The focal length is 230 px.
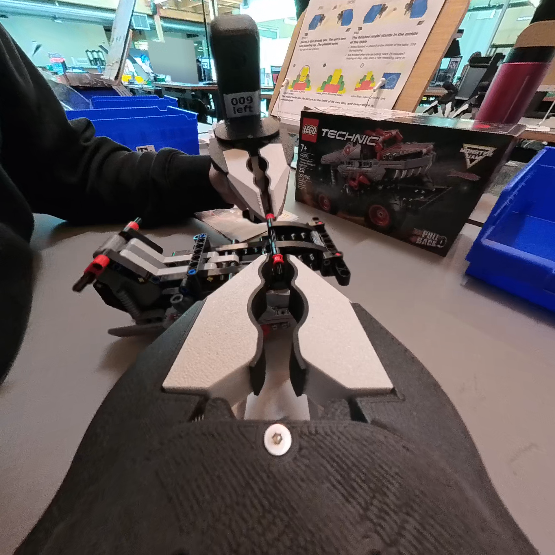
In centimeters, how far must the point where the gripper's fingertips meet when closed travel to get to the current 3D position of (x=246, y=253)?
3.5

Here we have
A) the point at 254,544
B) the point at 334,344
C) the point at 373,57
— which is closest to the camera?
the point at 254,544

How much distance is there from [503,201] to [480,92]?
1.539m

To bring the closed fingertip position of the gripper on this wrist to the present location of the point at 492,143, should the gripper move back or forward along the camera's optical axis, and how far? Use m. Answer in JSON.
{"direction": "forward", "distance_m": 0.079}

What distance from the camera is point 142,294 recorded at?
0.165 m

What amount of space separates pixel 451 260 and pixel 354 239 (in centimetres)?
12.6

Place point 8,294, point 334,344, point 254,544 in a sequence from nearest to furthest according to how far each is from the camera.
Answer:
point 254,544 → point 334,344 → point 8,294

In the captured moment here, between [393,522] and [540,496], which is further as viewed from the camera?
[540,496]

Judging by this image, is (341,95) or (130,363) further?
(341,95)

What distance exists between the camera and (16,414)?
0.159 meters

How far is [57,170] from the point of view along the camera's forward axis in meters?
0.303

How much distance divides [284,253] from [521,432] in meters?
0.200

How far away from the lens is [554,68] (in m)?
1.003

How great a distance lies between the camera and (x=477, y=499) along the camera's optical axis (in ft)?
0.147

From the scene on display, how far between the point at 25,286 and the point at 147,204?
0.547 ft

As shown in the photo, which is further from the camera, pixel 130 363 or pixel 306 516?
pixel 130 363

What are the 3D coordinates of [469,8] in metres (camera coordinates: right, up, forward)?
(3.273, 4.577, 3.962)

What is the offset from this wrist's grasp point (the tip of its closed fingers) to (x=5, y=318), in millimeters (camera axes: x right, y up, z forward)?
(-235, -50, 49)

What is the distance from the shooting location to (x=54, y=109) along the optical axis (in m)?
0.293

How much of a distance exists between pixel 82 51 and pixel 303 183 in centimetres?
645.3

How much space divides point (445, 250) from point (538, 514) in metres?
0.254

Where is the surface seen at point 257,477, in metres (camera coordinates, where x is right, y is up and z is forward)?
(-0.004, -0.038, 0.044)

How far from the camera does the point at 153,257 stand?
16.7cm

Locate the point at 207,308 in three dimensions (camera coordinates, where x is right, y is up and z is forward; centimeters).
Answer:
(-2.7, -1.2, 9.0)

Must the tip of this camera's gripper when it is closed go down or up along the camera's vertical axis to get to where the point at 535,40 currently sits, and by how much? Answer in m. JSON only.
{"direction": "up", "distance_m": 0.972}

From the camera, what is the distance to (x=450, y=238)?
0.966 ft

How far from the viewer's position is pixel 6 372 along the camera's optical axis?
18.4cm
